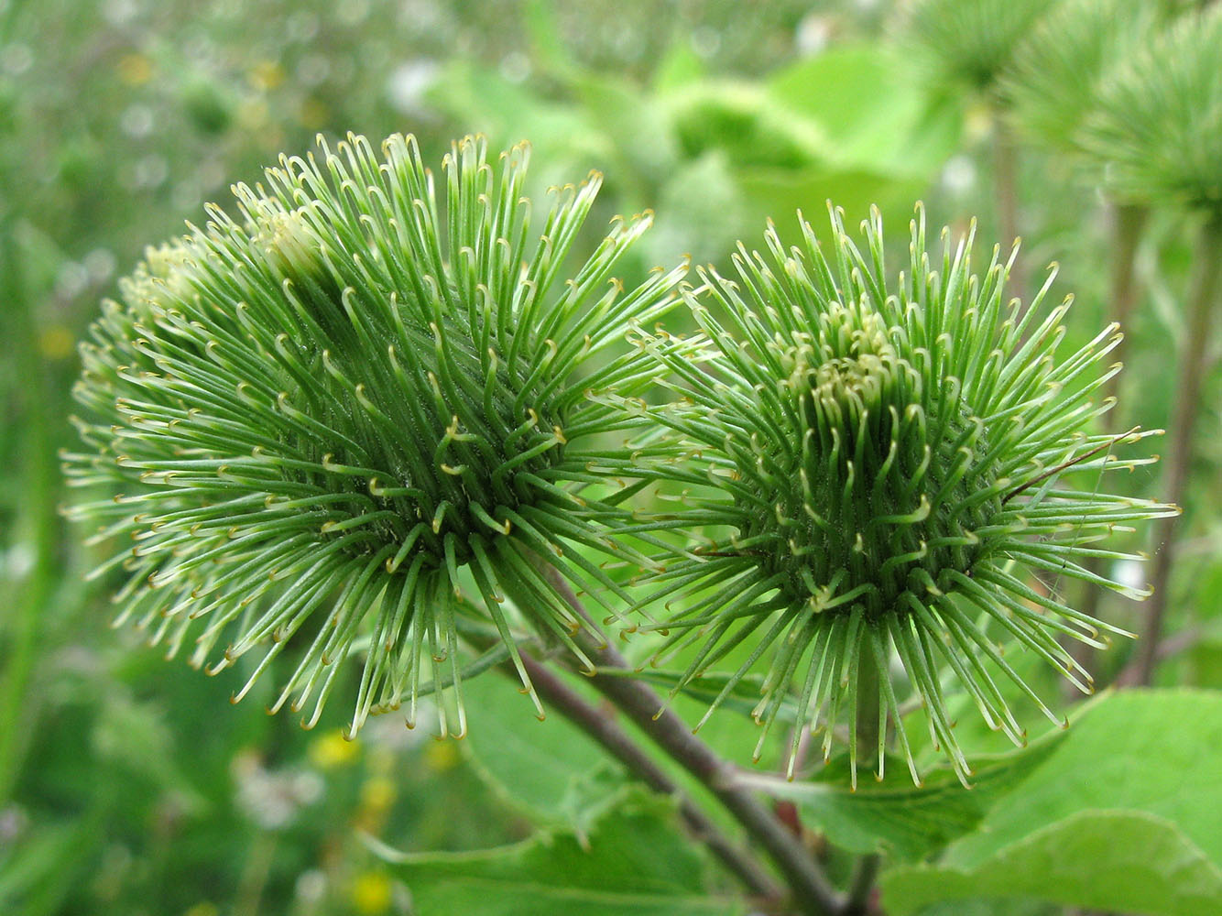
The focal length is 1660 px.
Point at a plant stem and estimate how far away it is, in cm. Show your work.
Position in the image: (647, 775)
Edges: (522, 658), (781, 897)
Apparent size = sqrt((781 - 522)^2 + (897 - 658)^2) = 352 px
True size ≈ 2.4 cm
Depth = focal length * true size / apparent size = 1660 * 2.4 / 352 = 11.3 cm
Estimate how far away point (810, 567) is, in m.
0.094
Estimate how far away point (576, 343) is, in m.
0.100
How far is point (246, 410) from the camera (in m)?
0.100
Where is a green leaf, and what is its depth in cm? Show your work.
Position in the image: (907, 802)
Edges: (753, 786), (1056, 746)
Apparent size = sqrt((1056 - 753)^2 + (786 - 746)^2) = 306 px
True size ≈ 1.9 cm
Depth = focal length * true size / apparent size = 1660 * 1.9 / 306 = 10.3 cm
